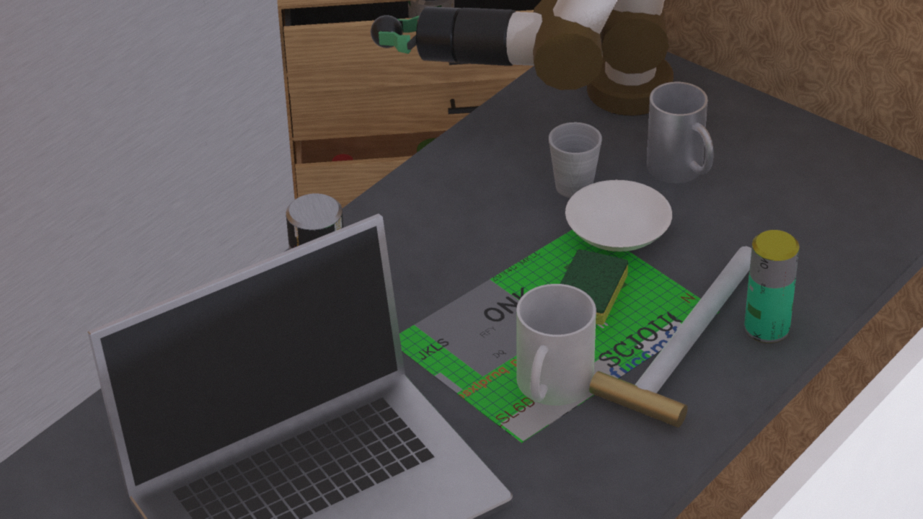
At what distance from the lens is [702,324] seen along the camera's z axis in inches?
95.60

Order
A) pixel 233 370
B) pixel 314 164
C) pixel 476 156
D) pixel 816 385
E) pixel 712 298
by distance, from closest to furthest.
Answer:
pixel 233 370
pixel 712 298
pixel 476 156
pixel 816 385
pixel 314 164

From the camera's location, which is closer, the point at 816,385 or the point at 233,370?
the point at 233,370

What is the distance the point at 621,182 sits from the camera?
261.6 centimetres

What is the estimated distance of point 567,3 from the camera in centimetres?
263.0

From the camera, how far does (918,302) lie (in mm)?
2829

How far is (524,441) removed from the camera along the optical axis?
231.7 cm

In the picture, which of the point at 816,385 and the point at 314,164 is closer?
the point at 816,385

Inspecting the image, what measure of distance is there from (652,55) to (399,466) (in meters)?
0.735

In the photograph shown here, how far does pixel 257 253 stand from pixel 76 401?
1.629 ft

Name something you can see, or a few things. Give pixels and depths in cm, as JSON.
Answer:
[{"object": "bowl", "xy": [619, 215], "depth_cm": 260.9}, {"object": "hammer", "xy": [673, 352], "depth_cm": 238.6}]

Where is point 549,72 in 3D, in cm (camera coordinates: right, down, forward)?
(11.1, -23.7, 264.6)

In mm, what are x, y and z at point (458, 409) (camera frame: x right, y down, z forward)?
(-4, 169, 2358)

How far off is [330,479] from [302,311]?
184 mm

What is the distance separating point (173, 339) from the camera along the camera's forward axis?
2.192 m

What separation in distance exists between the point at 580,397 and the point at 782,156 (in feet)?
1.733

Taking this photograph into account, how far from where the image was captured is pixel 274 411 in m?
2.307

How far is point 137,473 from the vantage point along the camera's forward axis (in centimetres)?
224.1
